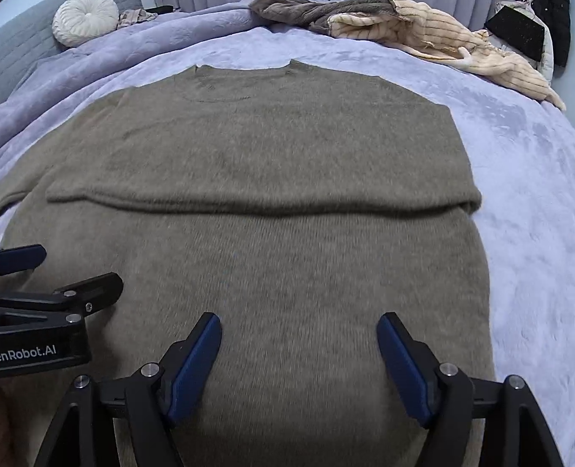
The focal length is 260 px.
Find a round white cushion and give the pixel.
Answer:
(85, 20)

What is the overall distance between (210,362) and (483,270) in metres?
0.144

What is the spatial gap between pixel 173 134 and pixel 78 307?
0.164 meters

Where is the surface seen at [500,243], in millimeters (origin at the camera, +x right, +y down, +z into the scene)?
(151, 4, 140)

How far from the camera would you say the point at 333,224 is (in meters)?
0.140

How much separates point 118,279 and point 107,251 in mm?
29

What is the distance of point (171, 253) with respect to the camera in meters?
0.136

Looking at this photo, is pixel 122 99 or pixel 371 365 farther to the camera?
pixel 122 99

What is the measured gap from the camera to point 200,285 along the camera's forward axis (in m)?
0.124

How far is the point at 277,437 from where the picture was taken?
0.082 metres

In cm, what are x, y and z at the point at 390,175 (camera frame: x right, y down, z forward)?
(6.8, -4.0, 16.2)

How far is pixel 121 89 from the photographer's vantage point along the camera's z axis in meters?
0.277

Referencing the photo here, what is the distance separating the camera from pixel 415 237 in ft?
0.433

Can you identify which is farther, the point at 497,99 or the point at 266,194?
the point at 497,99

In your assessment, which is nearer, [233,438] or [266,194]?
[233,438]

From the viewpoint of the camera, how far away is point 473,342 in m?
0.096

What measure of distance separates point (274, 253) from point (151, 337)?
0.251ft

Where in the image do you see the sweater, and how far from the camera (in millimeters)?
(263, 153), 177 millimeters

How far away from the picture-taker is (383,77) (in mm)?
272
